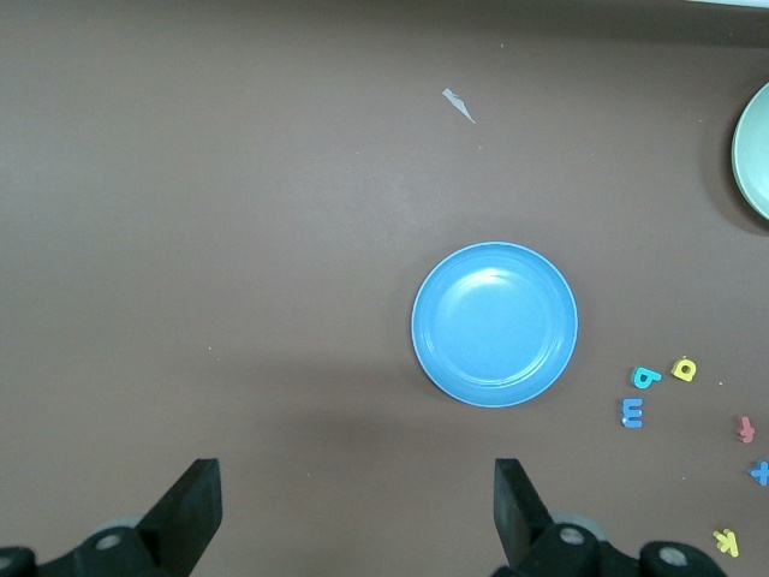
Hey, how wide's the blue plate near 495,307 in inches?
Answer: 7.7 in
